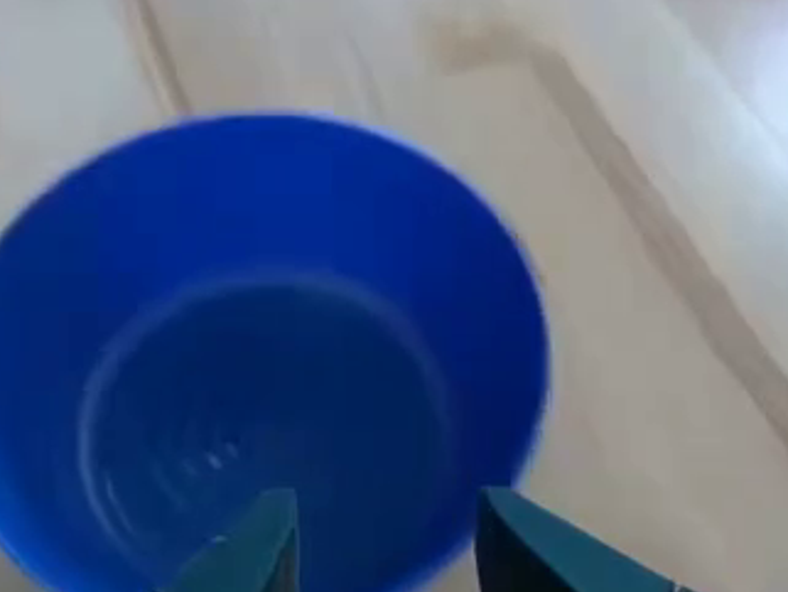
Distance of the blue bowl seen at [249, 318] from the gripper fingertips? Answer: 11.3 centimetres
